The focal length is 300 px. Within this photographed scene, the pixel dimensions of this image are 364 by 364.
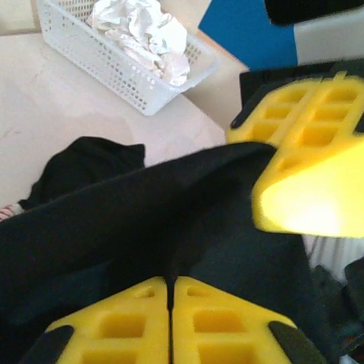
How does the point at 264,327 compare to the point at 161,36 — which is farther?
the point at 161,36

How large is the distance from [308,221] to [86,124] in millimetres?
475

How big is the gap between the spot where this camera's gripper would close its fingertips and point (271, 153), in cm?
5.4

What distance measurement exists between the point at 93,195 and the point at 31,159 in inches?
15.10

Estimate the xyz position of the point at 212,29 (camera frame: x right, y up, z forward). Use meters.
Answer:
(0.069, 0.344, 0.672)

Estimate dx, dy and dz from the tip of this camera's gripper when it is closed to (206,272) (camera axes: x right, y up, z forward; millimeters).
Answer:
(12, 4, 8)

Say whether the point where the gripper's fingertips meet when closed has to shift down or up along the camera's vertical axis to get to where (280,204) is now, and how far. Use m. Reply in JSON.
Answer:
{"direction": "up", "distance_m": 0.028}

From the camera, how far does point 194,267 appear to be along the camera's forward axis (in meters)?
0.10

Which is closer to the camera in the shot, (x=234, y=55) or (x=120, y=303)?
(x=120, y=303)

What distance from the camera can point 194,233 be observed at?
98 millimetres

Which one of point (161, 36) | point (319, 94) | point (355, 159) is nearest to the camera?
point (355, 159)

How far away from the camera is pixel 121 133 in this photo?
53.5 centimetres

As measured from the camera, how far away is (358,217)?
3.67 inches

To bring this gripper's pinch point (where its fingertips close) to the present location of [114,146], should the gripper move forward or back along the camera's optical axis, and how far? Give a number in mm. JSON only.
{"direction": "forward", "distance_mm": 376}

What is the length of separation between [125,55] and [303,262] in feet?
1.63

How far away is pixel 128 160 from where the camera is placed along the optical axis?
0.47m

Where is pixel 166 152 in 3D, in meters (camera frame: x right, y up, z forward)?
(-0.030, 0.055, 0.559)

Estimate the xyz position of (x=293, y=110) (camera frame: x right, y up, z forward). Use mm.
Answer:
(41, 26, 111)

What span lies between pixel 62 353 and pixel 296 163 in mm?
77

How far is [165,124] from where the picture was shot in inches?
24.19

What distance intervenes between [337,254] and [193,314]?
0.64 metres

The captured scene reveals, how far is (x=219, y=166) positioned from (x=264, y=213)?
0.02 meters

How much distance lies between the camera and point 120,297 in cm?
7.6

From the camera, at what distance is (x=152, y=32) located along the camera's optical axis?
606 millimetres

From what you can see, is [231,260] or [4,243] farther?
[231,260]

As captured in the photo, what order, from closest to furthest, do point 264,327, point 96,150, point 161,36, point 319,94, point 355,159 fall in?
point 264,327, point 355,159, point 319,94, point 96,150, point 161,36

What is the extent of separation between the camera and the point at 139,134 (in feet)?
1.82
